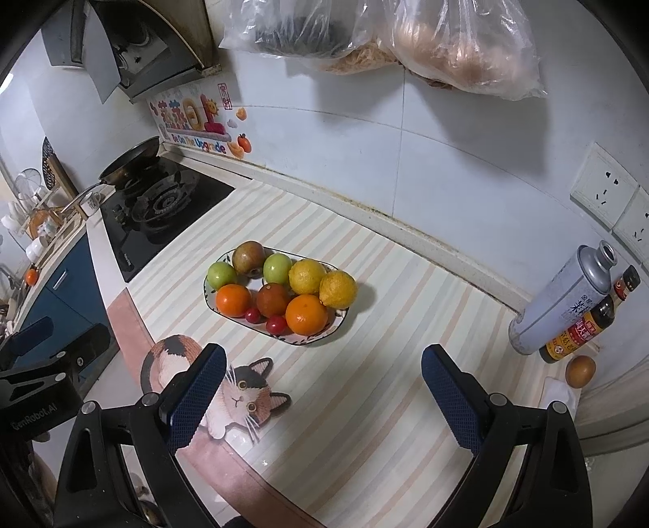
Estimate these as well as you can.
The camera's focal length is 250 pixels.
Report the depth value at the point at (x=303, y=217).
56.0cm
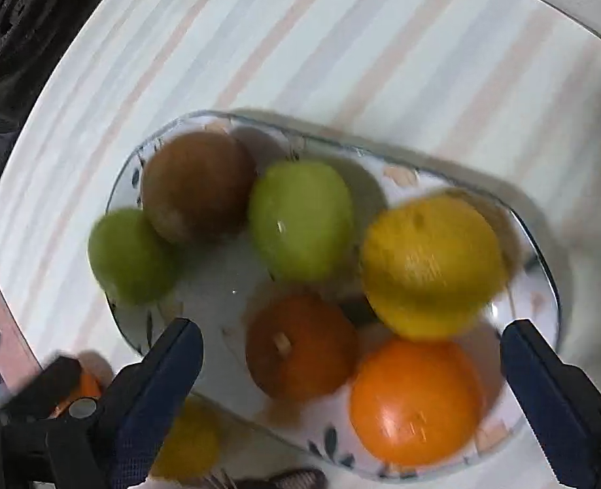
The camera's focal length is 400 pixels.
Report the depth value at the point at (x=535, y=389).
8.4cm
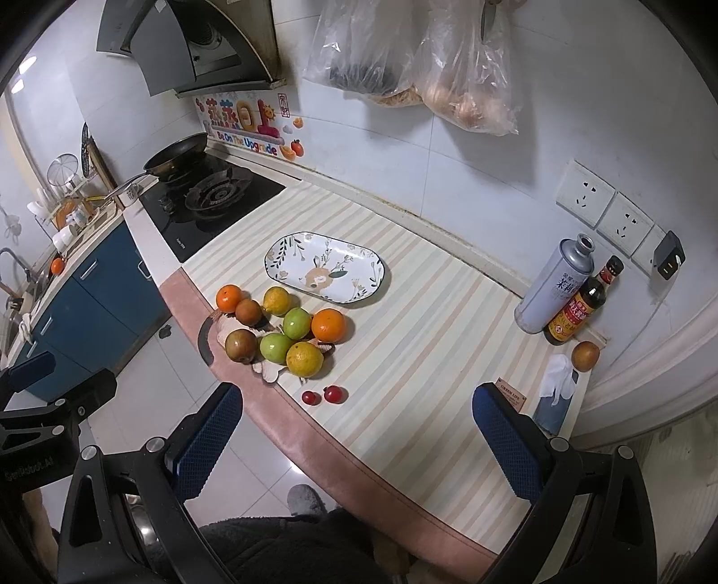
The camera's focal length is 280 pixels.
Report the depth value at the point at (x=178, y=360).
134.2cm
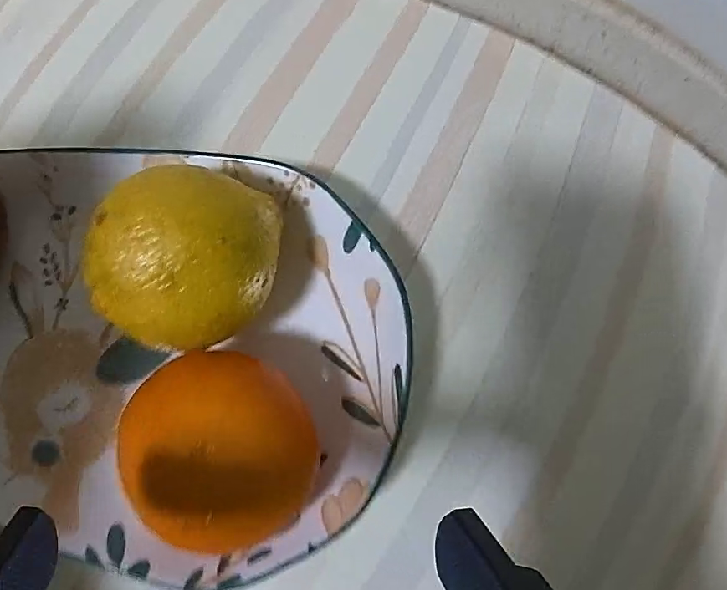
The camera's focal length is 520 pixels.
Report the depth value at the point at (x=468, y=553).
9.3cm
